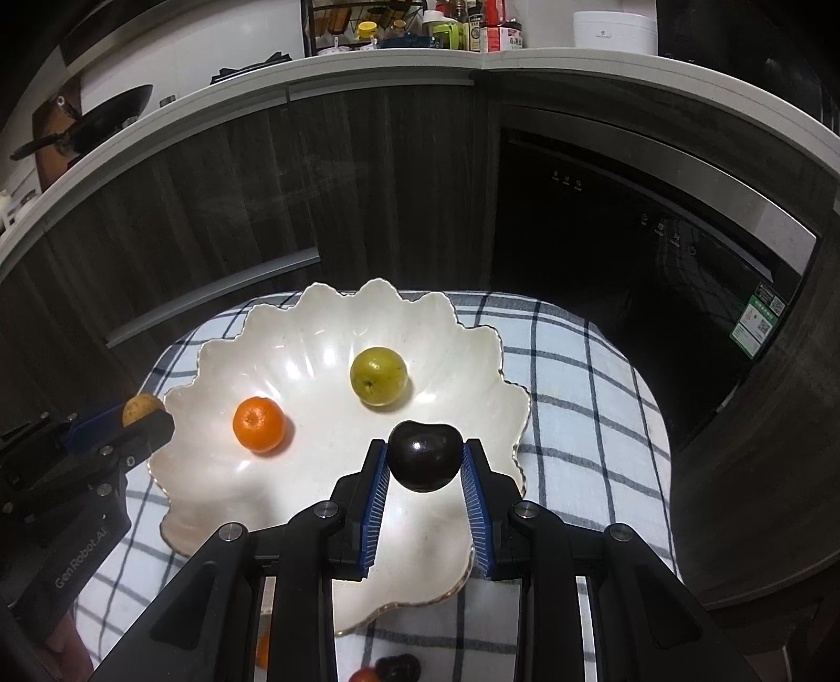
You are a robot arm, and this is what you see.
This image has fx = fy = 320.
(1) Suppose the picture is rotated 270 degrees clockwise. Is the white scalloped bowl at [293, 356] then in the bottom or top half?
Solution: Bottom
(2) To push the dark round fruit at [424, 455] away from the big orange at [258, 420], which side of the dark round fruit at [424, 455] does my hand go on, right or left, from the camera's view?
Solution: Left
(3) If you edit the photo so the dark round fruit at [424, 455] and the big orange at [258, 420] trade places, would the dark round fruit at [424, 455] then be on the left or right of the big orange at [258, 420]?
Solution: Left
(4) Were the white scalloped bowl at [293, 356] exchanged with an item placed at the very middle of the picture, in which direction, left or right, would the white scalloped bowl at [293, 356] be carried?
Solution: Right
